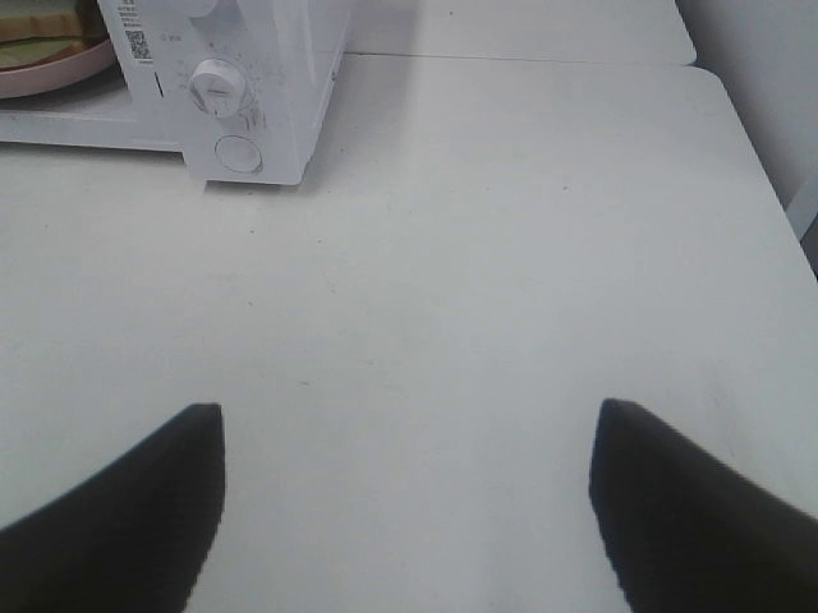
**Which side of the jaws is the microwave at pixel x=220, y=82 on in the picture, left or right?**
left

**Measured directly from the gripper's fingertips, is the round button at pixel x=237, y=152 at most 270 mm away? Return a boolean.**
false

